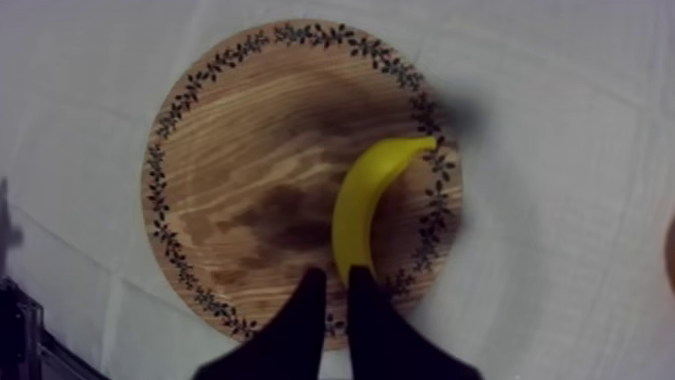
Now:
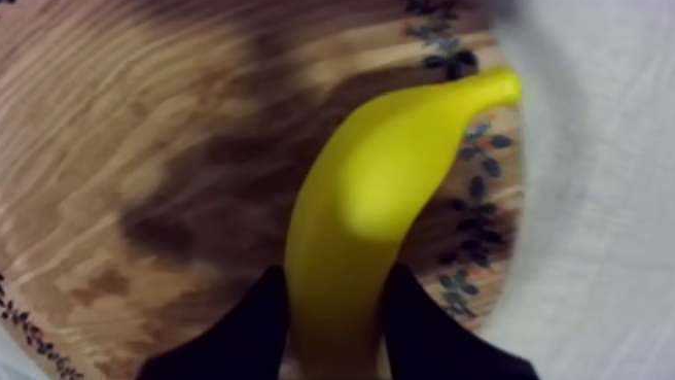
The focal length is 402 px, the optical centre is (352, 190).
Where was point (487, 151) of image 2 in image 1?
[444, 170]
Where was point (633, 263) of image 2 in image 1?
[542, 253]
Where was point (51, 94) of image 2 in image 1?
[245, 116]
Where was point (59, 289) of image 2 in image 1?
[208, 220]
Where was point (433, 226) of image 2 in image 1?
[418, 203]
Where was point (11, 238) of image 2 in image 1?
[187, 186]
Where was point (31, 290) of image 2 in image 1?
[188, 219]
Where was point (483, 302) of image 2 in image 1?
[441, 249]
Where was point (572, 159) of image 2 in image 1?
[494, 183]
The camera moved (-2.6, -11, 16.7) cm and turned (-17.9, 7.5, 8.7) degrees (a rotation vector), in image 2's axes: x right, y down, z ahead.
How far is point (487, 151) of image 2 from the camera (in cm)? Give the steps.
Same point in image 1: (444, 170)
Lens distortion: small
Corrected for the turn = (444, 170) rotated by (17.9, -7.5, -8.7) degrees = (380, 29)
Shift in y = 29 − 151 = -122 px
Pixels from centre = 29 − 190 = -161 px
Depth = (focal length × move down − pixels from centre × move ahead) / shift = (402 × (-11) − (-161) × 16.7) / (-122) = (-4422 − (-2688.7)) / (-122) = -1733.3 / (-122) = 14.2 cm
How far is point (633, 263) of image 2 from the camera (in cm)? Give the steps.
Same point in image 1: (542, 253)
Lens distortion: too large to triangulate
Depth ≈ 17.3 cm
